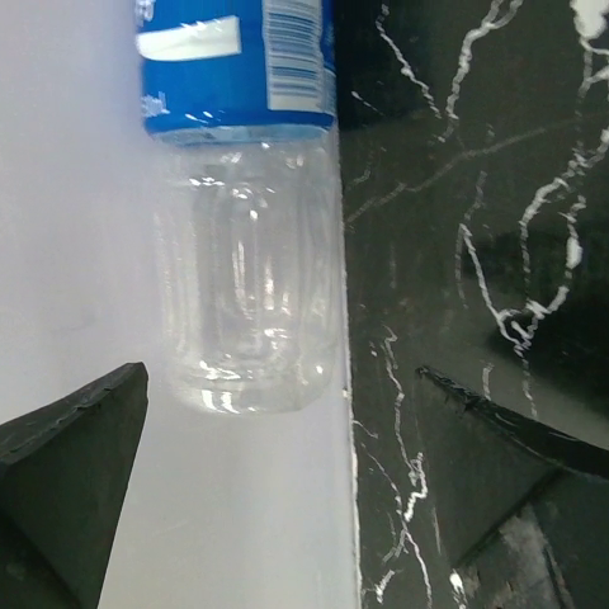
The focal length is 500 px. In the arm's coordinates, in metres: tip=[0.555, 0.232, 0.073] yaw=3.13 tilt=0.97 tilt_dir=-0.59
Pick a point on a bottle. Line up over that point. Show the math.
Bottle: pixel (239, 95)
Spot straight below the gripper: (397, 326)
Error right in the image ≈ -0.029 m
Error up in the image ≈ 0.078 m
Image right, in the arm's axes = (cos(yaw), sin(yaw)) = (cos(3.13), sin(3.13)) = (-1.000, 0.012)
Image up, in the arm's axes = (-sin(yaw), cos(yaw)) = (-0.012, -1.000)
Move = error right * image right + error up * image up = -0.029 * (-1.000, 0.012) + 0.078 * (-0.012, -1.000) = (0.028, -0.078) m
Goal = tip + move = (0.555, 0.232) + (0.028, -0.078) = (0.583, 0.154) m
Distance to move = sqrt(0.028^2 + (-0.078)^2) = 0.083 m
Lined up before moving (within 0.02 m)? 0.083 >= 0.02, so no
